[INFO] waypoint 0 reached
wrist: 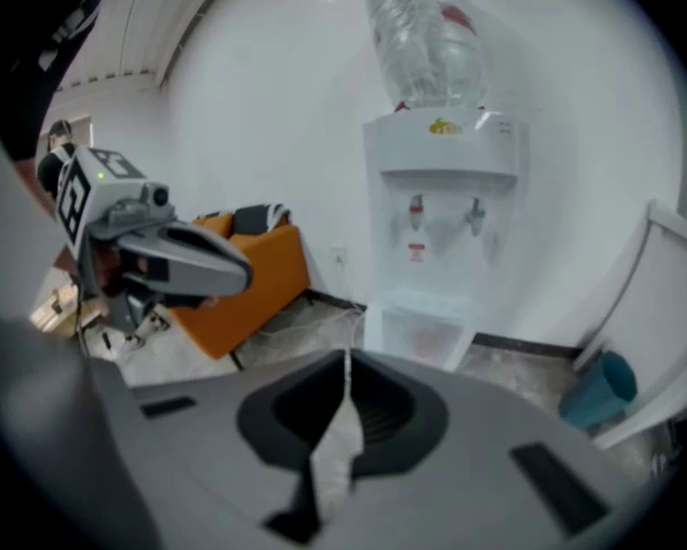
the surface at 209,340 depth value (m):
0.550
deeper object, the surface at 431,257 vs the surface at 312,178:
surface at 312,178
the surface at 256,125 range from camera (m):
0.658
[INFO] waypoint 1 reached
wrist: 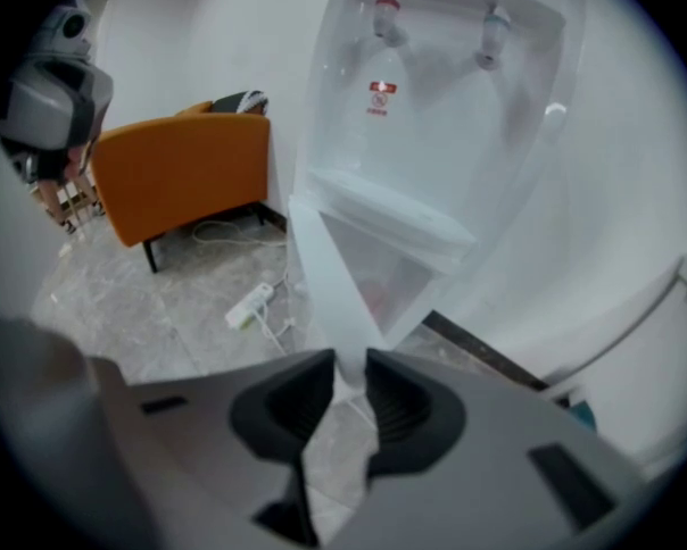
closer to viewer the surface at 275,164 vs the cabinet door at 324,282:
cabinet door at 324,282
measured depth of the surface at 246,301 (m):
0.499
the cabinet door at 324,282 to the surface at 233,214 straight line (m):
1.023
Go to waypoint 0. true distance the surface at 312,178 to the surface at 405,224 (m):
0.548
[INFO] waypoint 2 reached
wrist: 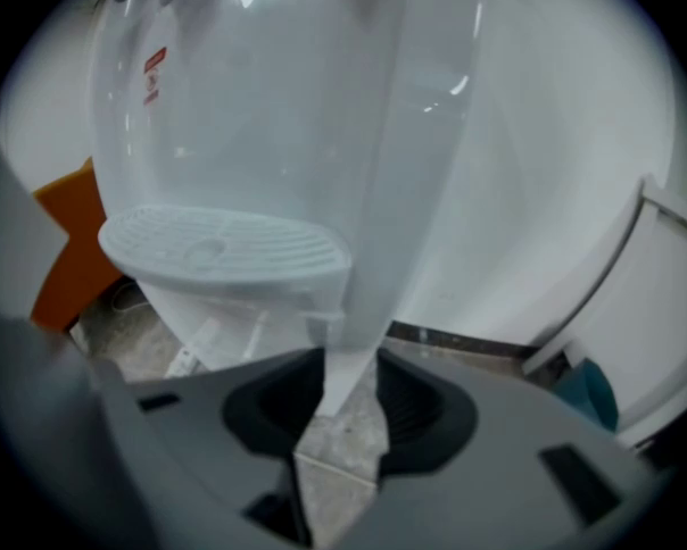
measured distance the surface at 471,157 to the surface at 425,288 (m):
0.294
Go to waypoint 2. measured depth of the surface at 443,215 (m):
0.285
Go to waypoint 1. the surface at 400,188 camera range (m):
0.199
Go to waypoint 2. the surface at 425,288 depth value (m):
0.394
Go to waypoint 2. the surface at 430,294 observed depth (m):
0.402
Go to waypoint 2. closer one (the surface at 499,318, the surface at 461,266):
surface at 461,266
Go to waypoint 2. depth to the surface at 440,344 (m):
0.516
